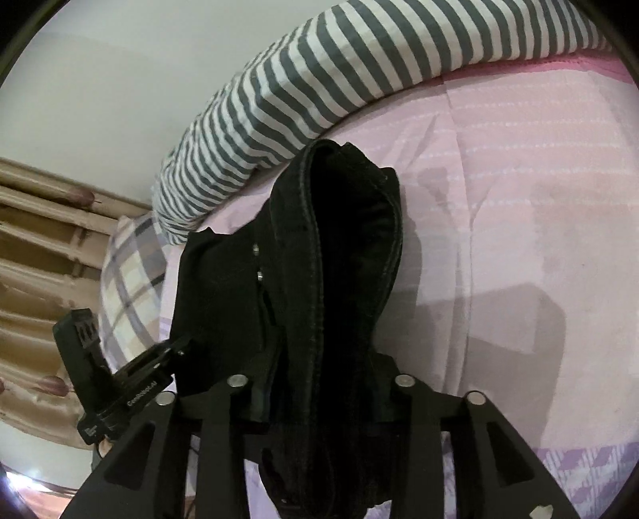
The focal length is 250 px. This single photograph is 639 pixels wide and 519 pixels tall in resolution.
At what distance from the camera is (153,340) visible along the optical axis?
47.4 centimetres

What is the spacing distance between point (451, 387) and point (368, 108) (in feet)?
0.71

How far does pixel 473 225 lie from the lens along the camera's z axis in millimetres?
112

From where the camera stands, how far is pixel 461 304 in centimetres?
10.9

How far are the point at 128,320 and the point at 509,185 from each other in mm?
710

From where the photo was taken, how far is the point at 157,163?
0.51m

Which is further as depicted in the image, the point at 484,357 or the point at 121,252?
the point at 121,252

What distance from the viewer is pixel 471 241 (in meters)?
0.11

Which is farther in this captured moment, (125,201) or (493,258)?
(125,201)

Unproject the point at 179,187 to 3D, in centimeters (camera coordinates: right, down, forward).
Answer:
(-17.7, -10.8, 26.9)

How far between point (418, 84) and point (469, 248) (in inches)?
5.81

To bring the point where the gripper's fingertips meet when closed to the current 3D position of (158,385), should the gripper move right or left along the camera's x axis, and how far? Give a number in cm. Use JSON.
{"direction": "left", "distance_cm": 12.7}

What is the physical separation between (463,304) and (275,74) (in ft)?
0.67

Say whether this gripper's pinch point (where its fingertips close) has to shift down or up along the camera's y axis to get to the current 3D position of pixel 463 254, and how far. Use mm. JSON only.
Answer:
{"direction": "up", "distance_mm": 46}

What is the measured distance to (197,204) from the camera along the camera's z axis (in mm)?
287

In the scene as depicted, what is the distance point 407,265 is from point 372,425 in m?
0.09

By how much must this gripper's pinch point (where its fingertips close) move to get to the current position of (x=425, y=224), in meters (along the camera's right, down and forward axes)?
(0.062, -0.064, 0.003)

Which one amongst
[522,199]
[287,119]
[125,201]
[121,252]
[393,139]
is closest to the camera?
[522,199]

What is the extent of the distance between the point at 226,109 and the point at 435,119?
0.595 ft

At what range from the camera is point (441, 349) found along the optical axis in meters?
0.11

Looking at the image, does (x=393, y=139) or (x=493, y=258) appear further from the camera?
(x=393, y=139)

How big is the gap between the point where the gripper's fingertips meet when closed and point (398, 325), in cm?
4.5

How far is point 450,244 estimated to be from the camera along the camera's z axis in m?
0.12

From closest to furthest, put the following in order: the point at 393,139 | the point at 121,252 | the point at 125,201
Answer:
the point at 393,139, the point at 121,252, the point at 125,201

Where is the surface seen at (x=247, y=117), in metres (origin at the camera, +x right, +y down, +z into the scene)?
(-0.060, -0.132, 0.176)

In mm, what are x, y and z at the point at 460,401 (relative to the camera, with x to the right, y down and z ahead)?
(51, 46, 68)

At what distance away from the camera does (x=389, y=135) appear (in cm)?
16.2
